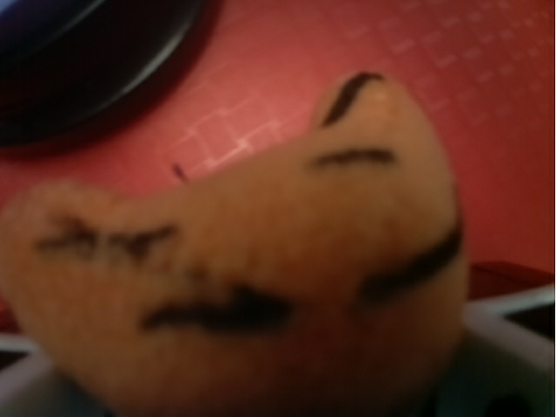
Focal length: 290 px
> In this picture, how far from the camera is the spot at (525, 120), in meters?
0.074 m.
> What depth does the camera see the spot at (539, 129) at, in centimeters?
7.4 cm.
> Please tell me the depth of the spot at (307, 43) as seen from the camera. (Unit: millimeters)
69 mm.
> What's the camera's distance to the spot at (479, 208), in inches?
2.8 in.
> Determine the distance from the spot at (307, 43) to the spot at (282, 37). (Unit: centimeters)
0.6 cm.
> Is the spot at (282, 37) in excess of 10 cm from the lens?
No.
